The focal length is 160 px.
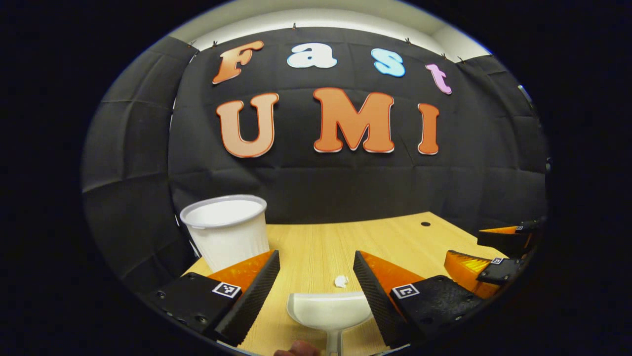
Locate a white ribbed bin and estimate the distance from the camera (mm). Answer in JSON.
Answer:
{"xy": [227, 237], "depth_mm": 257}

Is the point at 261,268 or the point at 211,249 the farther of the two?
the point at 211,249

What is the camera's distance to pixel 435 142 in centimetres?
57.8

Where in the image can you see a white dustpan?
(330,312)

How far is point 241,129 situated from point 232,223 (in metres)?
0.435

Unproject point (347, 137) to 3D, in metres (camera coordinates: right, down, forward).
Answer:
(0.121, -0.182, 0.555)

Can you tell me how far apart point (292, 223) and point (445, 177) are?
83.7 centimetres

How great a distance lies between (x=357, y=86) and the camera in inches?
20.12

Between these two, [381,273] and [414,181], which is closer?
[381,273]

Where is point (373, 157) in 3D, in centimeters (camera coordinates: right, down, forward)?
(23.0, -10.4, 59.1)

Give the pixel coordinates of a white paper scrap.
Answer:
(340,281)

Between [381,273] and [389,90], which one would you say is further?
[389,90]

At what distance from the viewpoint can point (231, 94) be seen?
0.491 meters

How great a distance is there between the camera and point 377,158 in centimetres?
59.4

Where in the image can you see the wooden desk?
(385,237)

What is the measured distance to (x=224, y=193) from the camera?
584 mm

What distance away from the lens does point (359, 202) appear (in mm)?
645

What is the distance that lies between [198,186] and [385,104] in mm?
893

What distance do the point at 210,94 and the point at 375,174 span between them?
831 mm

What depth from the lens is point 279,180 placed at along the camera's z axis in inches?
22.96

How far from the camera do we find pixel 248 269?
0.094 m
